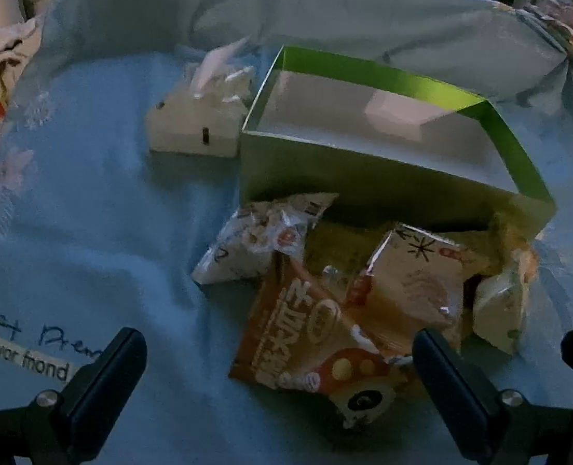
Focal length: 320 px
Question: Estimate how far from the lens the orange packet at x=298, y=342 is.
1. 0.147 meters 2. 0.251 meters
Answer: 1.

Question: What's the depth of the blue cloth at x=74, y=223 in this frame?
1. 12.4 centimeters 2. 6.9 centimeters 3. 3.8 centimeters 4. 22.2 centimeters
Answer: 4.

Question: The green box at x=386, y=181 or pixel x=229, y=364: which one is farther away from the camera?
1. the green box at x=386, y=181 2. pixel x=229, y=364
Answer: 1.

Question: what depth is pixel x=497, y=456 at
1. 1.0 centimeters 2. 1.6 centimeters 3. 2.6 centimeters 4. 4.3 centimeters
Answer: 4.

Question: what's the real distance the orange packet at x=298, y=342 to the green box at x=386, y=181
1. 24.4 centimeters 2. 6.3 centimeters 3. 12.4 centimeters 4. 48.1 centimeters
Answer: 3.

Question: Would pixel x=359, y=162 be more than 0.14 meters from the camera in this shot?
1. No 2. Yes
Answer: 2.

